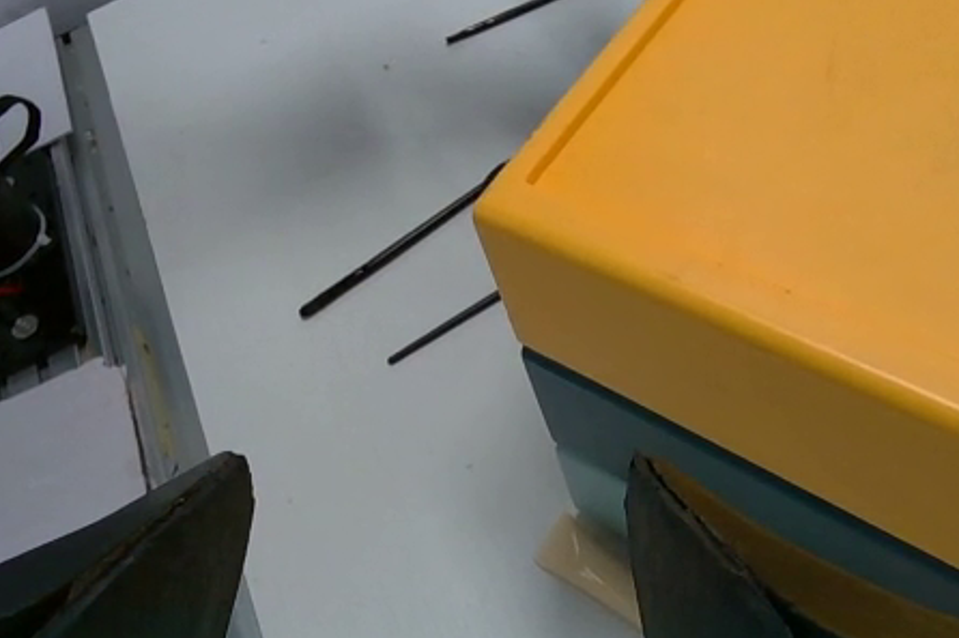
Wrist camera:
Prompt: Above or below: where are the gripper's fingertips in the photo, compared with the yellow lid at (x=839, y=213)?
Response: Below

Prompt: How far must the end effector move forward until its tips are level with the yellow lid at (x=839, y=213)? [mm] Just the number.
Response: 80

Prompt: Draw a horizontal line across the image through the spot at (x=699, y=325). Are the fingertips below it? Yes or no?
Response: Yes

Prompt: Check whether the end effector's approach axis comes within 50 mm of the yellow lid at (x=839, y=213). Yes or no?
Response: No

